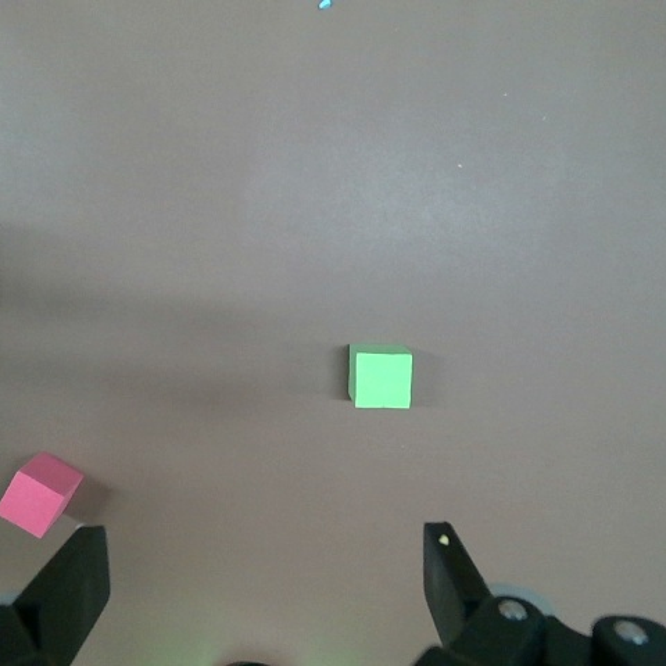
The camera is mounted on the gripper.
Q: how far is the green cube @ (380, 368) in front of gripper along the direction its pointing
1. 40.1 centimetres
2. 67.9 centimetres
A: 1
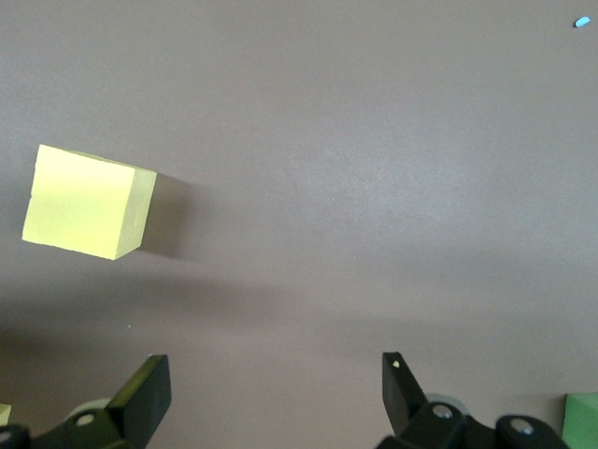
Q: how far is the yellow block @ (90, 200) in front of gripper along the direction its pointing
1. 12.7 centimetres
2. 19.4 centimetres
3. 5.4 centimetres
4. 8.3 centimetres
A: 4
